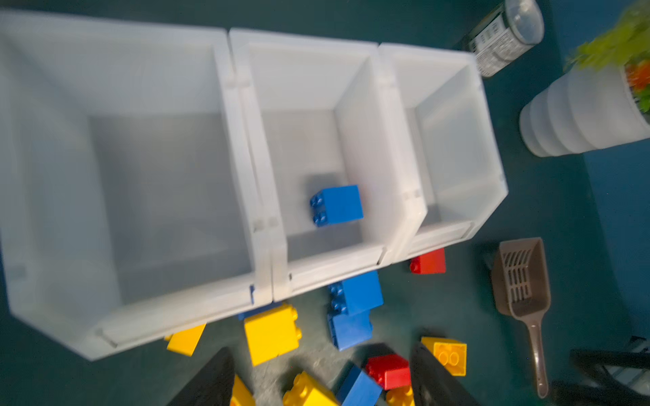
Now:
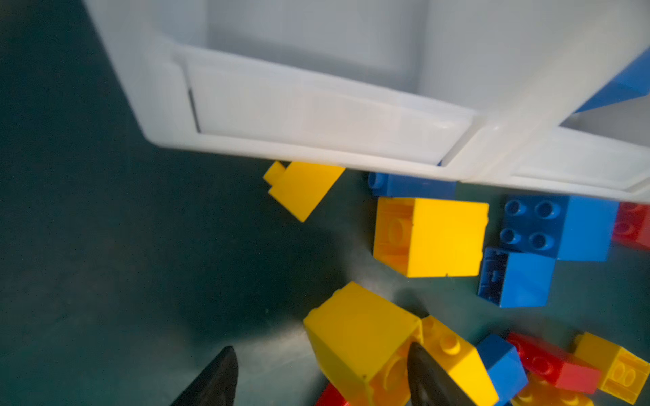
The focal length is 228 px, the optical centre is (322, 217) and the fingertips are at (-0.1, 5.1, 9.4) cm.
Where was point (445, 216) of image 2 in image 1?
[264, 324]
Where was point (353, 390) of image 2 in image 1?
out of view
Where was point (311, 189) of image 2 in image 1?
[191, 339]
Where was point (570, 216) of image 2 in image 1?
[346, 290]
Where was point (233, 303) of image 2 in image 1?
out of view
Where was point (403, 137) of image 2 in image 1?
[223, 304]
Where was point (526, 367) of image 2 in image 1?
[375, 380]
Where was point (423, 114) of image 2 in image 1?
[226, 288]
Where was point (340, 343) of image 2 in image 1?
out of view
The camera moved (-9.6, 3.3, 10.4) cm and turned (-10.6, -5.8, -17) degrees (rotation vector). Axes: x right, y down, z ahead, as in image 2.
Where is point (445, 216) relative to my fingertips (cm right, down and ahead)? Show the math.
Match in image 1: (264, 324)
Lens distortion: small
With the camera's turn undone = (264, 324) rotated by (10.6, 5.8, 17) degrees = (270, 259)
Parallax in x = 270 − 445 = -175 px
Pixels from centre = 270 − 322 = -52 px
Depth = (focal length × move right − pixels from centre × move ahead) / parallax = (228 × (-9.6) − (-52) × 10.4) / (-175) = (-2188.8 − (-540.8)) / (-175) = -1648 / (-175) = 9.4 cm
Right of the camera = (x − centre x) × depth / focal length = (445 − 322) × 9.4 / 228 = 5.1 cm
Down from the camera = (y − centre y) × depth / focal length = (216 − 217) × 9.4 / 228 = 0.0 cm
From the fingertips = (right, down, depth) − fingertips = (5.1, 0.0, 9.4) − (-0.1, 5.1, 9.4) = (5.2, -5.1, 0.0) cm
Between the fingers? no
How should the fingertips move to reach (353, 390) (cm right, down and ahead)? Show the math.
Match in image 1: out of view, so can't triangulate
Depth by eye ≈ 8.8 cm
Right of the camera ≈ 1.2 cm
Down from the camera ≈ 6.2 cm
From the fingertips = (right, down, depth) − fingertips = (1.2, 6.2, 8.8) − (-0.1, 5.1, 9.4) = (1.3, 1.1, -0.6) cm
Between the fingers? yes
